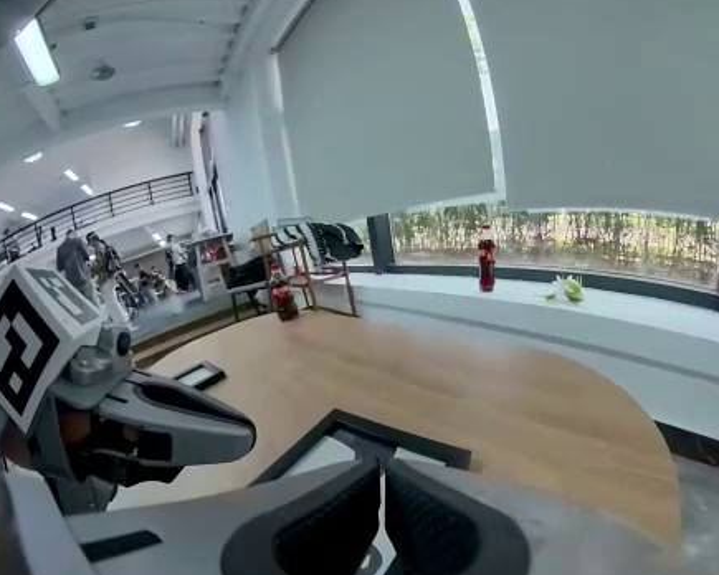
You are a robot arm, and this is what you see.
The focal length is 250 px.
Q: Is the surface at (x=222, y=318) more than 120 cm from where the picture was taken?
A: Yes.
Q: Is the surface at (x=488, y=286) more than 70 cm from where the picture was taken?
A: Yes.
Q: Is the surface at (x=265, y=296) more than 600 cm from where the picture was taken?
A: No.
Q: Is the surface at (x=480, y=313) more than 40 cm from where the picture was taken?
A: Yes.
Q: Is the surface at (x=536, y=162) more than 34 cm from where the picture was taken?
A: Yes.
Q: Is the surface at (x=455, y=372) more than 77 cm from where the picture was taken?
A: No.
